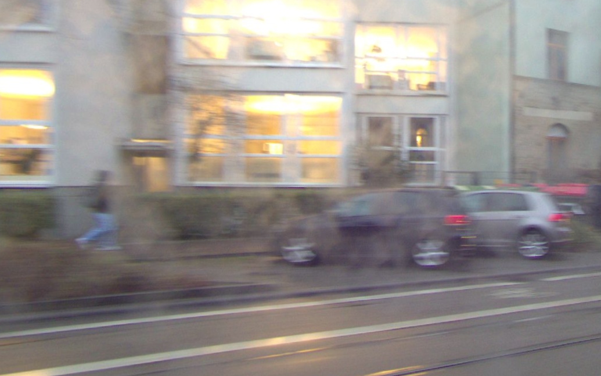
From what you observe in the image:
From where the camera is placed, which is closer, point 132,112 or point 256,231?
point 256,231

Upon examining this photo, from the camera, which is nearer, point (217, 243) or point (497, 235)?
point (497, 235)

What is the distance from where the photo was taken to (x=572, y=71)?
21.8m

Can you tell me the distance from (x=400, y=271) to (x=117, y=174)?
11.7 m

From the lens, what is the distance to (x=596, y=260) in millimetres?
10762

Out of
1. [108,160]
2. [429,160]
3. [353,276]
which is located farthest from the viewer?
[429,160]

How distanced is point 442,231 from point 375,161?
7356 mm

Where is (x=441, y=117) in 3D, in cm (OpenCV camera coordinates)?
(597, -289, 2356)

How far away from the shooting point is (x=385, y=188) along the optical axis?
17.4 metres

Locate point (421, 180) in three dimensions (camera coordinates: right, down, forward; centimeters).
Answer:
(513, -29, 2374)

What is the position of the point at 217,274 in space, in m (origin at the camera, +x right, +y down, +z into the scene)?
(-1.35, 1.39, 10.02)

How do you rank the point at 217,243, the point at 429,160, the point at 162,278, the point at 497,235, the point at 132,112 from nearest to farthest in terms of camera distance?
the point at 162,278
the point at 497,235
the point at 217,243
the point at 132,112
the point at 429,160

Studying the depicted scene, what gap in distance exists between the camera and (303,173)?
1881cm

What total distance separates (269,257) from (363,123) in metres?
12.8

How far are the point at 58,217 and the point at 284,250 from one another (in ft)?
22.7

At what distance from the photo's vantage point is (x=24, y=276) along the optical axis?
782cm

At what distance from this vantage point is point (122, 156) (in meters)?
19.2

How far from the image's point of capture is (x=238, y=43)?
18.9 m

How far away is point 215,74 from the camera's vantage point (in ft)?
62.1

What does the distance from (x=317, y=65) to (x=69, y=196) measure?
7.98 m

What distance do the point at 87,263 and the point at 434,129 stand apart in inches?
706

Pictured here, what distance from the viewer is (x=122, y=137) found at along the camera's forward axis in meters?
19.2

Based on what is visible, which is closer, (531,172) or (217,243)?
(217,243)
